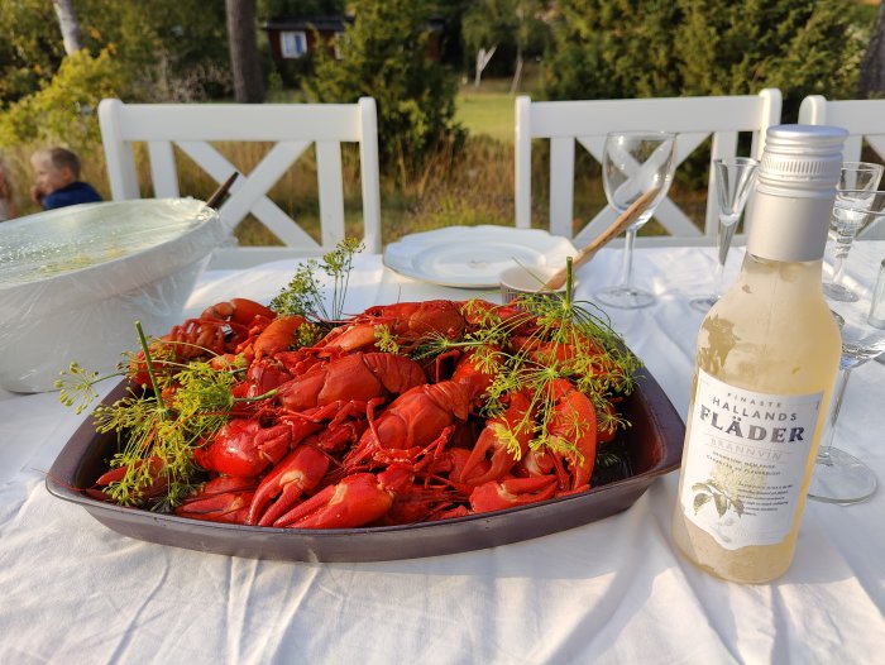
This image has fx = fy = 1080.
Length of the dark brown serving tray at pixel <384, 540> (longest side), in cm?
34.2 centimetres.
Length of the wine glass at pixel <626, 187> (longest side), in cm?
15.3 centimetres.
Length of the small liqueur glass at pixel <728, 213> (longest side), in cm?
13.0 centimetres.
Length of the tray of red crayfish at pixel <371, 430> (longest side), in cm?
36.3 centimetres.
